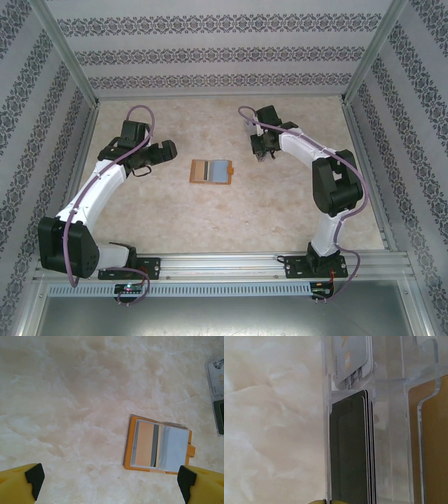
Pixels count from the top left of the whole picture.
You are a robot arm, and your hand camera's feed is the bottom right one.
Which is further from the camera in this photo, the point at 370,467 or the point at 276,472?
the point at 276,472

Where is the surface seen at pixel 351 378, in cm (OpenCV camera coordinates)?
(1.0, -2.6, 13.5)

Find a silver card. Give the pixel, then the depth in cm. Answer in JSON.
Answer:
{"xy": [351, 342], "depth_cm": 13.7}

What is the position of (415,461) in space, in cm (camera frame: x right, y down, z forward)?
(4.3, 2.3, 11.4)

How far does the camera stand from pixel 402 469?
0.16 meters

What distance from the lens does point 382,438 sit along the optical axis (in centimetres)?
16.7

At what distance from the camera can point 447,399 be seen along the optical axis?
9.9cm

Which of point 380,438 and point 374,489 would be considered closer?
point 374,489

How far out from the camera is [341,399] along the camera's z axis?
14.5 cm

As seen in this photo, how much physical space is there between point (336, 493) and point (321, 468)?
0.03 metres

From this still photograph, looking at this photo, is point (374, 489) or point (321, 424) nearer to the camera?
point (374, 489)

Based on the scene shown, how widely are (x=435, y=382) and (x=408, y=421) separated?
1.03 inches

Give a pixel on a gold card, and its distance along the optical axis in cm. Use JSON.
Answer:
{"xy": [444, 463], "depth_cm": 9.8}

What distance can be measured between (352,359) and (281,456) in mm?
91

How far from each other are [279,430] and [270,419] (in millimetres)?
12

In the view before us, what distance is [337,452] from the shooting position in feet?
0.48

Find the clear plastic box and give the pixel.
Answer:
[396,384]

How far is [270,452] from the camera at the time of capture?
0.542 feet

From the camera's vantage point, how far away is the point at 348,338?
0.459 feet

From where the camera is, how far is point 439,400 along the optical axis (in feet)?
0.34
